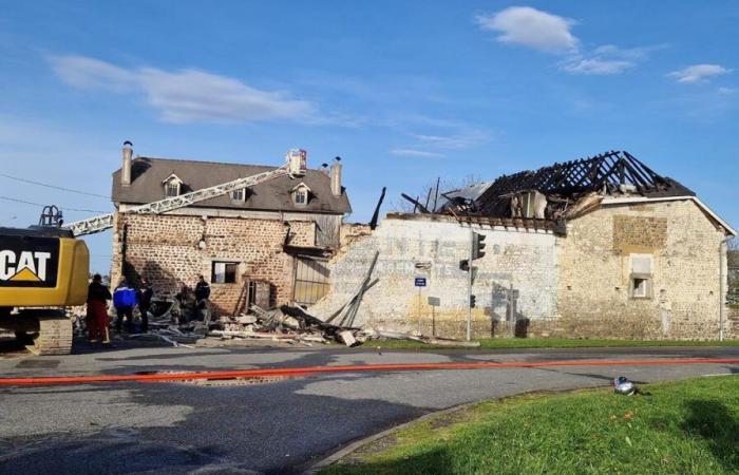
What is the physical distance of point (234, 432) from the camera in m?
7.95

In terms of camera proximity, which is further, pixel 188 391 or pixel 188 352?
pixel 188 352

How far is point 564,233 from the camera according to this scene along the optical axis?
29719 mm

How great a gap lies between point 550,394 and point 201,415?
18.6 feet

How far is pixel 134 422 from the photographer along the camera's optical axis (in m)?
8.10

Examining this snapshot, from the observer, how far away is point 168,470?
635 centimetres

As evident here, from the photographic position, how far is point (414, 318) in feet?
91.5

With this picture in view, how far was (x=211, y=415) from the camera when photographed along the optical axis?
344 inches

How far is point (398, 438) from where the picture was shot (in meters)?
7.91

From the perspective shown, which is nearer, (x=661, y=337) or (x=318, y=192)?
(x=661, y=337)

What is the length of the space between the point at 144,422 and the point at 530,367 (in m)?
9.52

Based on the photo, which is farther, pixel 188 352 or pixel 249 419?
pixel 188 352

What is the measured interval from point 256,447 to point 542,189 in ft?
89.7

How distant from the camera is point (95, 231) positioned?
50031 millimetres

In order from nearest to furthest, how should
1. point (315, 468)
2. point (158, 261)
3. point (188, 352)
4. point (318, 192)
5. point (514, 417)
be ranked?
point (315, 468), point (514, 417), point (188, 352), point (158, 261), point (318, 192)

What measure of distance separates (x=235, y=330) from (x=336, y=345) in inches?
135

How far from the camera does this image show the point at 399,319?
2770cm

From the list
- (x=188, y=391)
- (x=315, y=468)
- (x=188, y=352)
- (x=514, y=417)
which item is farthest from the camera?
(x=188, y=352)

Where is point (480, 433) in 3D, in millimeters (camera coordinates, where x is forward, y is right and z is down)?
(7582, 1140, 2004)

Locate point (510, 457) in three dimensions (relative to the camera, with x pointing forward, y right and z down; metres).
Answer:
(6.51, 1.24, 1.93)

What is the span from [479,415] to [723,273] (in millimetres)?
26427

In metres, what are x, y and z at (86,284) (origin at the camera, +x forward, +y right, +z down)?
(14.88, -5.69, 0.94)

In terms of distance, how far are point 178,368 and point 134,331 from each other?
9.02 meters
